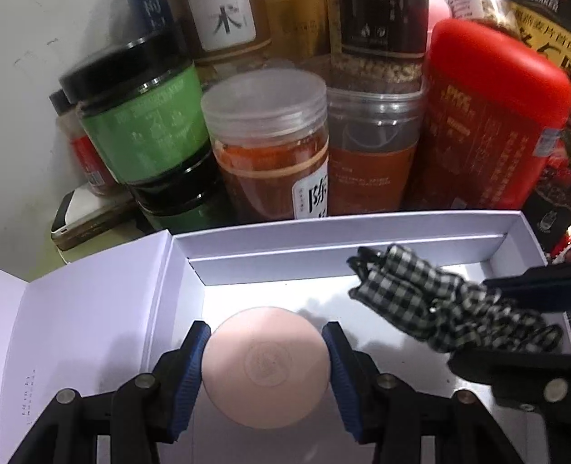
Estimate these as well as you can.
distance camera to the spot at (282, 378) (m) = 0.092
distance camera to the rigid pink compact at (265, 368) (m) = 0.095
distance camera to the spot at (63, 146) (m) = 0.229
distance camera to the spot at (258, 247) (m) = 0.152
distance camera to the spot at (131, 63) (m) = 0.090
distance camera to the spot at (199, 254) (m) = 0.157
